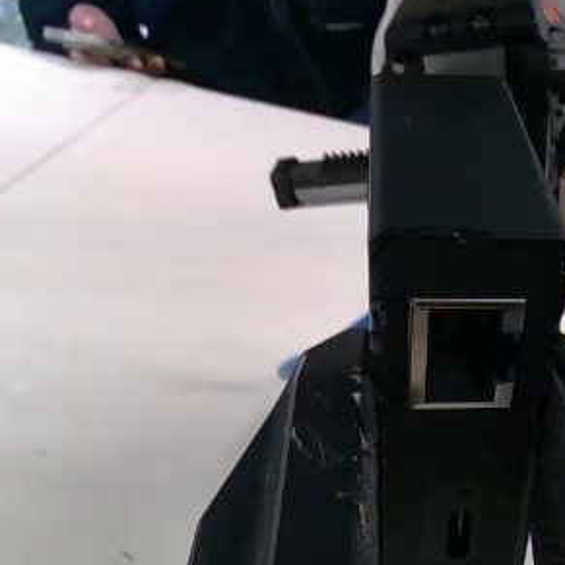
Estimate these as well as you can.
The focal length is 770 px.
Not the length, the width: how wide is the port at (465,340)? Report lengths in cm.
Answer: About 1.2cm
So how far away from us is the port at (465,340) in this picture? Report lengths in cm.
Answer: About 8.4cm
